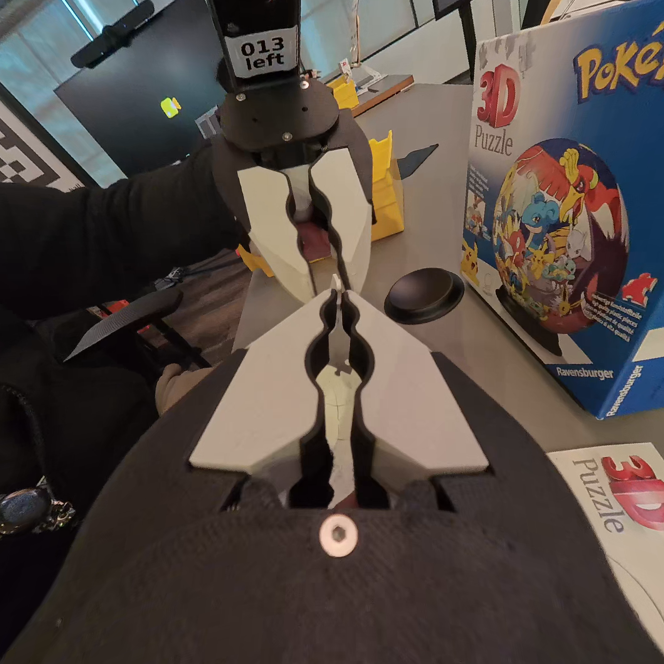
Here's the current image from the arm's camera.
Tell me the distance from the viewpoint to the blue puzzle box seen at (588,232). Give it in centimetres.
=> 16.0 cm, roughly.
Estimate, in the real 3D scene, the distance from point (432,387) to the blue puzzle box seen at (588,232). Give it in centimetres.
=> Best guess: 15.1 cm.
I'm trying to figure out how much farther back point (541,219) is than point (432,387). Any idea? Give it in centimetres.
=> That's about 10.9 cm.
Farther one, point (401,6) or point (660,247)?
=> Point (401,6) is further.
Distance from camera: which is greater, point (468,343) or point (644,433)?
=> Point (468,343) sits farther back.
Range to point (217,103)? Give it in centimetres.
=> Maybe 298.7 cm.
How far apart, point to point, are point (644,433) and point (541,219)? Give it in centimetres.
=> roughly 14.1 cm
